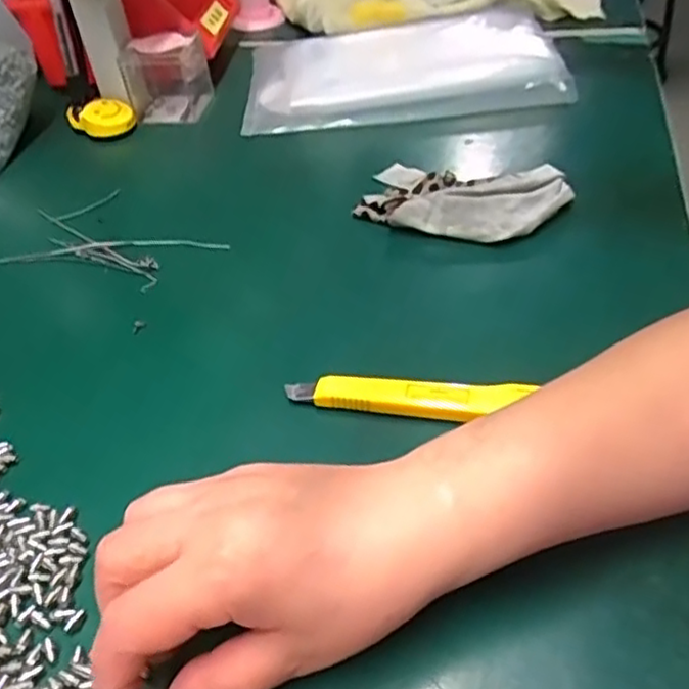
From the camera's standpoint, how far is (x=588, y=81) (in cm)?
58.2

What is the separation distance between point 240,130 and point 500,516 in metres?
0.439

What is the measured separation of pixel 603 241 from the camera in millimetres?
441

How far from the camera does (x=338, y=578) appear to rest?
0.219 metres

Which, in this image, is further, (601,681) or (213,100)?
(213,100)

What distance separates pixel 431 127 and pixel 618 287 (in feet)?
0.693

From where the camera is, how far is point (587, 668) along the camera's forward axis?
0.238 meters

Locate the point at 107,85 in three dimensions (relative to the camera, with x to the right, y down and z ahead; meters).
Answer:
(-0.204, -0.220, 0.624)

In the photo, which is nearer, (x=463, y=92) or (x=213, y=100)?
(x=463, y=92)

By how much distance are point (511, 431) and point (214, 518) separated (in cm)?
11.2

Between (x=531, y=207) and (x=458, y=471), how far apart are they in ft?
0.832

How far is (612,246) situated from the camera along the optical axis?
1.442ft

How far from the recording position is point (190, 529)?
227 mm

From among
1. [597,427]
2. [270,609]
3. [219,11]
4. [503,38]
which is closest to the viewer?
[270,609]

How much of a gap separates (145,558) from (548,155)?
410 mm

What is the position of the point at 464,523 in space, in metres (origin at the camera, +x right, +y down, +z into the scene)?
(0.041, 0.062, 0.233)

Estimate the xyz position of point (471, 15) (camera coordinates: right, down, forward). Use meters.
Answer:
(0.116, -0.298, 0.672)

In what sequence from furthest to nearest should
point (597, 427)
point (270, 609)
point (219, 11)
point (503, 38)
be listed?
point (219, 11)
point (503, 38)
point (597, 427)
point (270, 609)

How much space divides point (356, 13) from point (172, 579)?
0.595 meters

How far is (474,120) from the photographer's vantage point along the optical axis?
570 millimetres

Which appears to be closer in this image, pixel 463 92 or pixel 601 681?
pixel 601 681

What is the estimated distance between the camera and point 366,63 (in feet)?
2.063

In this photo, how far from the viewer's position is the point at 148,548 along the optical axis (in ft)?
0.751
